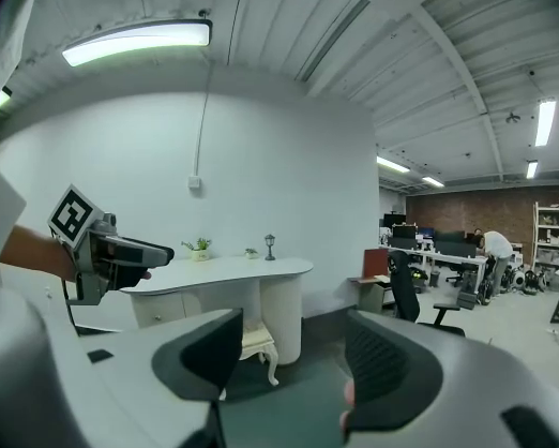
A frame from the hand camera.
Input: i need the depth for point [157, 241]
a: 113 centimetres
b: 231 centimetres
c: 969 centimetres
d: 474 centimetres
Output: a
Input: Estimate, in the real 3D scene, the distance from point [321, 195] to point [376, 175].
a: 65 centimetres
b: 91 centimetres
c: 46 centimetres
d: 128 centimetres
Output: b
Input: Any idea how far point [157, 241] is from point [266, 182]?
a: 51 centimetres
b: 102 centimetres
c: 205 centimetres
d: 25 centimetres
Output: b
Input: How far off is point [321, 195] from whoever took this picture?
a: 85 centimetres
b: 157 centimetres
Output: b
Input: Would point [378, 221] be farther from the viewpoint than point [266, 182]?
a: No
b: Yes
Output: b
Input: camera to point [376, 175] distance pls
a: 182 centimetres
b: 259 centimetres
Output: a
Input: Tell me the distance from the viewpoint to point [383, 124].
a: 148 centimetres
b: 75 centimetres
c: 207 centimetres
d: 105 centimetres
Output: c
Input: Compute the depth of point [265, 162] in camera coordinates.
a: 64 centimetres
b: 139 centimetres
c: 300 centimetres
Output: b
